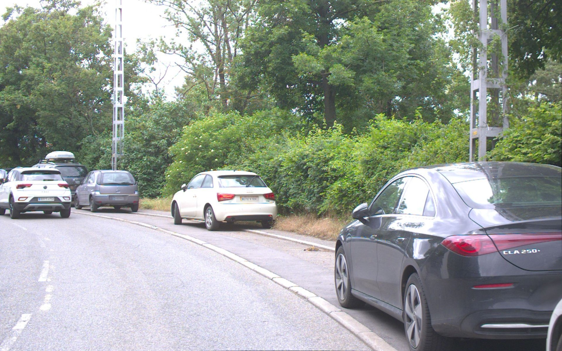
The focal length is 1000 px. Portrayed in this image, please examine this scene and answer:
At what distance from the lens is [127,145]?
39261mm

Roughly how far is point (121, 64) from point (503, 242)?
37.2 metres

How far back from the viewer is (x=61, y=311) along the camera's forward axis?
10.7 metres

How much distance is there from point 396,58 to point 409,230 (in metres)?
19.9

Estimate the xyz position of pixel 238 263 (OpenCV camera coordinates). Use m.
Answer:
(-0.65, 1.45, 15.88)

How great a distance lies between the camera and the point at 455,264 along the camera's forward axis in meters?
6.93

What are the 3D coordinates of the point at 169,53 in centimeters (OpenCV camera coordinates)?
(-472, -510, 4341)

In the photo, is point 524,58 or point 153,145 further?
point 153,145

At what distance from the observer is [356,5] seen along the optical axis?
29.2 metres

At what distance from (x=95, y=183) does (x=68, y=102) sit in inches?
309

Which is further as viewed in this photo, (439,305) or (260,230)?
(260,230)

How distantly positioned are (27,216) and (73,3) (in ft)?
67.7

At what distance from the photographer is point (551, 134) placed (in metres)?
11.3

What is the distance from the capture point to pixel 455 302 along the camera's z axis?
22.8ft

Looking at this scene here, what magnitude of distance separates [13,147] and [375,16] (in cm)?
2446

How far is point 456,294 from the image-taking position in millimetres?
6873

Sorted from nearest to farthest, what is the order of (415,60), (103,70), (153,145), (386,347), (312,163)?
(386,347) → (312,163) → (415,60) → (153,145) → (103,70)

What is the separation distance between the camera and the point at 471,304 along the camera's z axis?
6.75 meters

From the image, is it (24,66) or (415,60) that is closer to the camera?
(415,60)

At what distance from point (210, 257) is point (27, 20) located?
110 ft

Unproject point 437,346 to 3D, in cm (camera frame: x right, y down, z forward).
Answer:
(114, 126, 725)

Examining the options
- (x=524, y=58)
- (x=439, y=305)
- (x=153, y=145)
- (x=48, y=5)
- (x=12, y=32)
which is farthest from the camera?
(x=48, y=5)

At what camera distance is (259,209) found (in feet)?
78.1
